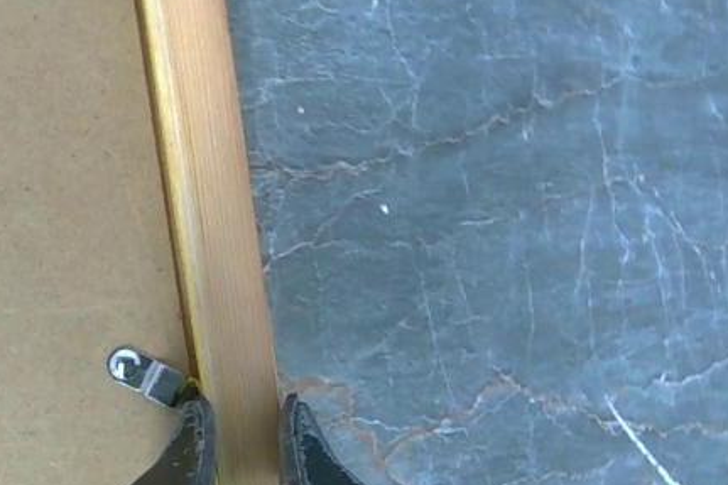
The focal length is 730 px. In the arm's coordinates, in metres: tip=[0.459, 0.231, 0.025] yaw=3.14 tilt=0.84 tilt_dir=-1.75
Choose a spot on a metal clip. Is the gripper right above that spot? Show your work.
Metal clip: pixel (135, 370)
Going straight down, the gripper lands at: (252, 417)
Offset right in the image ≈ -0.023 m
Offset up in the image ≈ 0.009 m
Image right, in the arm's axes = (cos(yaw), sin(yaw)) = (cos(3.14), sin(3.14)) = (-1.000, 0.002)
Image up, in the arm's axes = (-sin(yaw), cos(yaw)) = (-0.002, -1.000)
Move = offset right * image right + offset up * image up = -0.023 * (-1.000, 0.002) + 0.009 * (-0.002, -1.000) = (0.023, -0.009) m
Goal = tip + move = (0.459, 0.231) + (0.023, -0.009) = (0.482, 0.222) m
Distance to move = sqrt(0.023^2 + (-0.009)^2) = 0.025 m
Lined up (within 0.02 m)? 0.025 >= 0.02, so no
